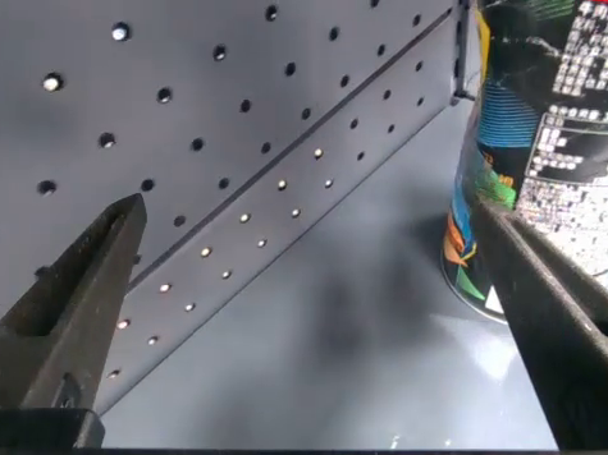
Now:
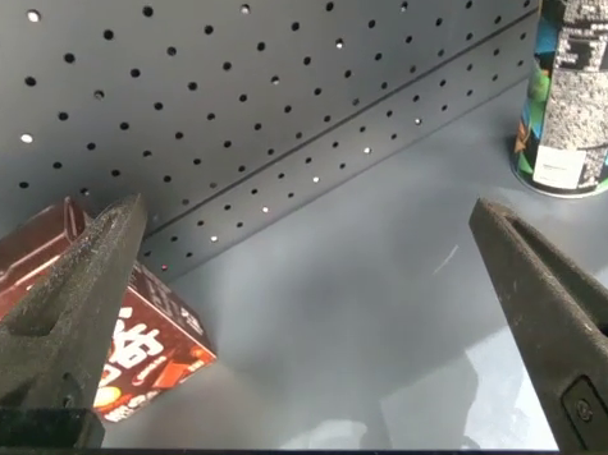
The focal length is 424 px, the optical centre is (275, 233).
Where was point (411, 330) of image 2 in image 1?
out of view
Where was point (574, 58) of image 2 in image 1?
[573, 162]
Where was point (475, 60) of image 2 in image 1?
[361, 113]
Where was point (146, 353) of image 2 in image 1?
out of view
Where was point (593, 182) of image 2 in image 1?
hidden
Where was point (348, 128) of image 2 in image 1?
[182, 255]
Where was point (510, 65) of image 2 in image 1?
[408, 106]
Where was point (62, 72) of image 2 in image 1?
out of view
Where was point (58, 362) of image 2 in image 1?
on the gripper
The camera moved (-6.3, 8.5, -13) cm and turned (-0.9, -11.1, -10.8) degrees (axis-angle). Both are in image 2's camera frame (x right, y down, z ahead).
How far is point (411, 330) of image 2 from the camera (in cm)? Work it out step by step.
In image 1: out of view, so can't triangulate
Estimated depth ≈ 28.3 cm
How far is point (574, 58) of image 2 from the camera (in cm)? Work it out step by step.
In image 1: (573, 162)
Lens distortion: small
Corrected for the turn = (573, 162) rotated by (0.9, 11.1, 10.8) degrees = (729, 218)
Parallax in y = 218 − 58 = 160 px
Pixels from centre = 218 − 233 = -15 px
Depth = (focal length × move down − pixels from centre × move ahead) ÷ parallax = (424 × 8.5 − (-15) × (-13)) ÷ 160 = (3604 − 195) ÷ 160 = 3409 ÷ 160 = 21.3 cm
